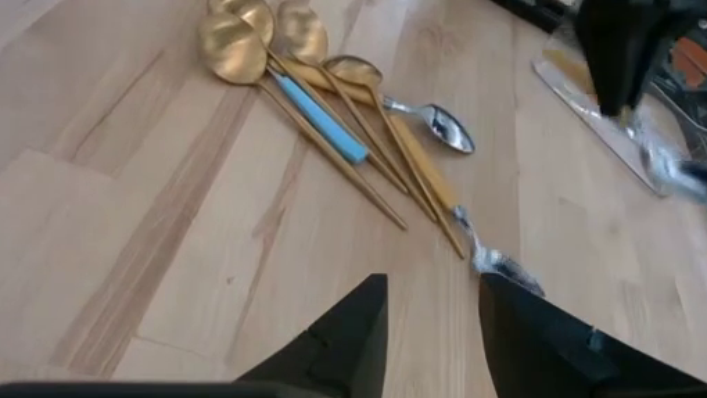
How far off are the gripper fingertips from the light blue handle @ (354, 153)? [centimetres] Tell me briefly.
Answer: Around 23.0 centimeters, I'd say.
